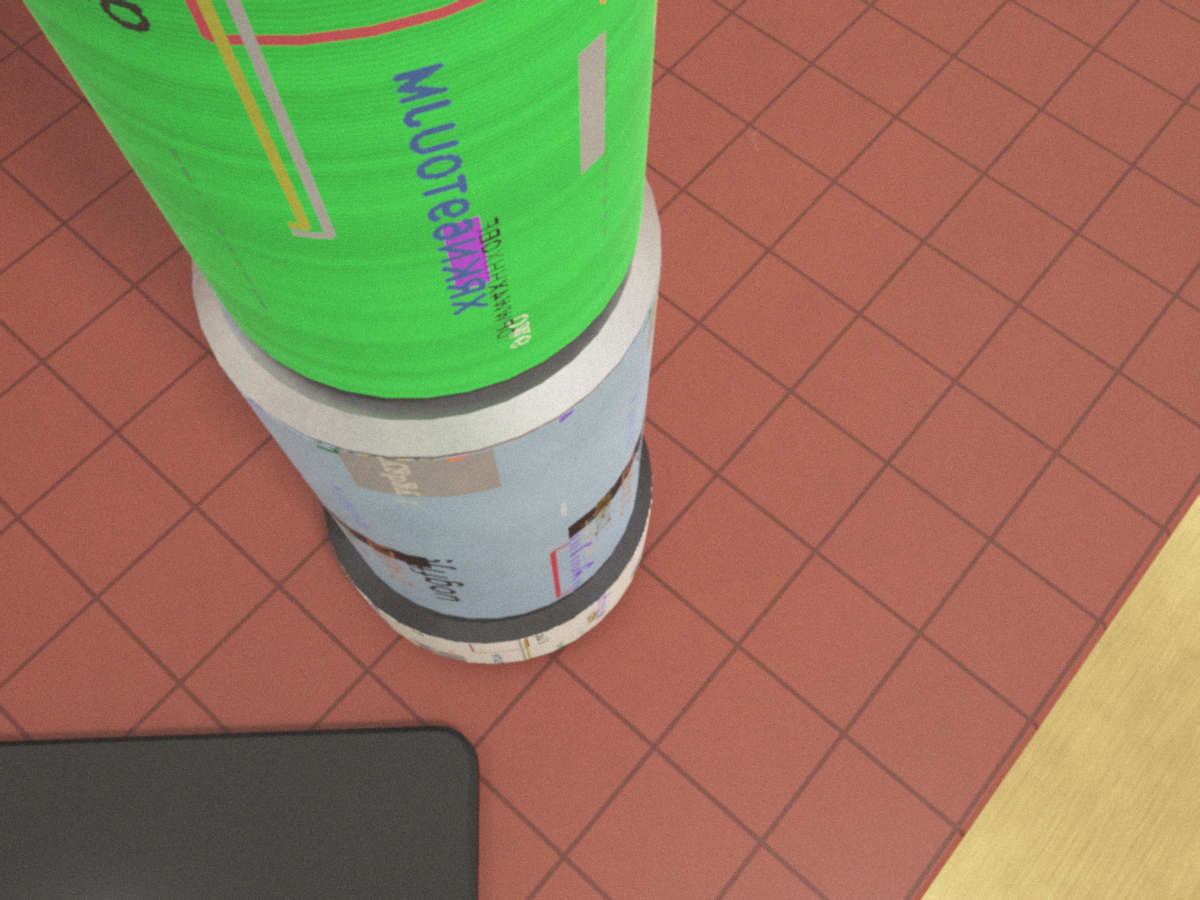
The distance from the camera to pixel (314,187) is 10 centimetres.
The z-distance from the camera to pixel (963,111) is 35 centimetres.
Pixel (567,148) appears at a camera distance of 11 centimetres.
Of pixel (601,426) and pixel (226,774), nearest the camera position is pixel (601,426).
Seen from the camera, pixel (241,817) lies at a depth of 25 centimetres.
